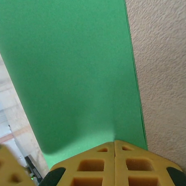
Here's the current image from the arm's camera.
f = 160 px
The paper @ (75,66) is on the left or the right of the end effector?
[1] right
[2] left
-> [2]
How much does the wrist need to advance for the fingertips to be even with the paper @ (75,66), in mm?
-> 18 millimeters.
